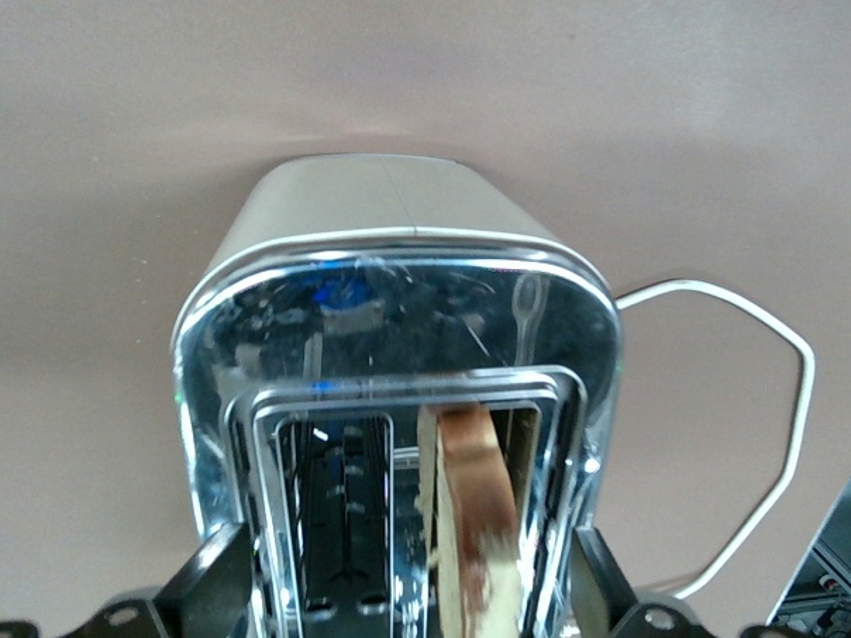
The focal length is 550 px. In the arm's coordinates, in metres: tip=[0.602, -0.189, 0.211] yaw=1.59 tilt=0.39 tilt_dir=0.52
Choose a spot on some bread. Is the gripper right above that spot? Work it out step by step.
Bread: at (465, 482)
Where the gripper would land: (401, 468)
Gap right in the image ≈ 0.017 m
Gap up in the image ≈ 0.013 m (measured in the arm's xy plane; from this camera angle, the point appears below the landing spot)
Image right, in the arm's axes = (cos(yaw), sin(yaw)) = (cos(1.59), sin(1.59)) = (-0.019, 1.000)
Image up, in the arm's axes = (-sin(yaw), cos(yaw)) = (-1.000, -0.019)
Move = gap right × image right + gap up × image up = 0.017 × (-0.019, 1.000) + 0.013 × (-1.000, -0.019) = (-0.013, 0.017) m
Goal = tip + move = (0.602, -0.189) + (-0.013, 0.017) = (0.589, -0.172) m
Length of the move = √((-0.013)² + 0.017²) = 0.021 m
Lined up (within 0.02 m)? 0.021 ≥ 0.02, so no
